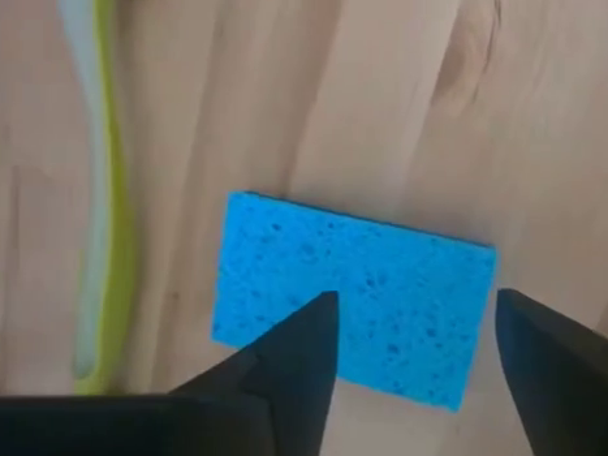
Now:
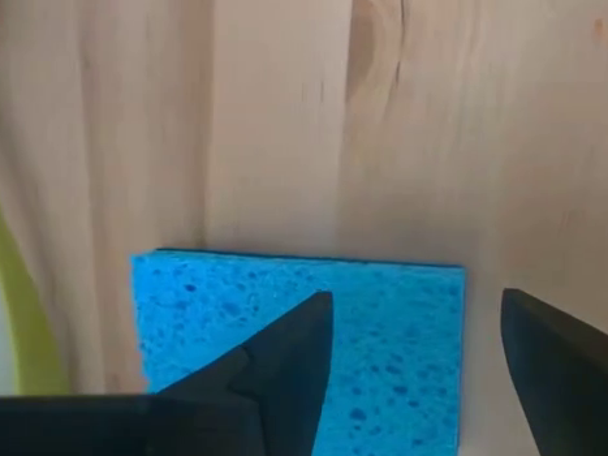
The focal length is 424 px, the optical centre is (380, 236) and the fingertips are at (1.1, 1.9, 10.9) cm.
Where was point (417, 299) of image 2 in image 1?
[459, 265]
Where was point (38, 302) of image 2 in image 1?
[132, 214]
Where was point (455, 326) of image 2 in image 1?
[484, 290]
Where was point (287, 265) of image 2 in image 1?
[361, 221]
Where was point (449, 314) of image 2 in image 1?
[482, 280]
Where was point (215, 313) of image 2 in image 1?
[293, 250]
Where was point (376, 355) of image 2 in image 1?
[419, 302]
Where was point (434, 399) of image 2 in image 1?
[456, 343]
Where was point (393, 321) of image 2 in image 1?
[437, 278]
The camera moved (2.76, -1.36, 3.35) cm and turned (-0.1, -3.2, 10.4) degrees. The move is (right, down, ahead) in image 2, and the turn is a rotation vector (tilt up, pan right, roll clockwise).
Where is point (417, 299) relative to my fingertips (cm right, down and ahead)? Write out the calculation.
Match in image 1: (459, 265)
Lens distortion: small
Without the rotation = (459, 265) rotated by (0.1, 3.2, -10.4) degrees = (488, 248)
Parallax in x = 488 - 417 = 71 px
Pixels from centre = 488 - 380 = 108 px
Depth = (focal length * move right - pixels from centre * move ahead) / parallax = (424 * 2.76 - 108 * 3.35) / 71 = (1170.24 - 361.8) / 71 = 808.44 / 71 = 11.4 cm
Right of the camera = (x - centre x) * depth / focal length = (417 - 380) * 11.4 / 424 = 1.0 cm
Down from the camera = (y - centre y) * depth / focal length = (299 - 236) * 11.4 / 424 = 1.7 cm
From the fingertips = (right, down, depth) - fingertips = (1.0, 1.7, 11.4) - (1.1, 1.9, 10.9) = (-0.1, -0.2, 0.5) cm
Between the fingers? maybe
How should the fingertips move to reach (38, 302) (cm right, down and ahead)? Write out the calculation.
Match in image 1: (132, 214)
Lens distortion: small
Without the rotation = (132, 214) rotated by (0.1, 3.2, -10.4) degrees = (163, 256)
Parallax in x = 163 - 38 = 125 px
Pixels from centre = 163 - 380 = -217 px
Depth = (focal length * move right - pixels from centre * move ahead) / parallax = (424 * 2.76 - (-217) * 3.35) / 125 = (1170.24 - (-726.95)) / 125 = 1897.19 / 125 = 15.2 cm
Right of the camera ≈ -12.5 cm
Down from the camera ≈ 2.4 cm
From the fingertips = (right, down, depth) - fingertips = (-12.5, 2.4, 15.2) - (1.1, 1.9, 10.9) = (-13.6, 0.5, 4.3) cm
Between the fingers? no
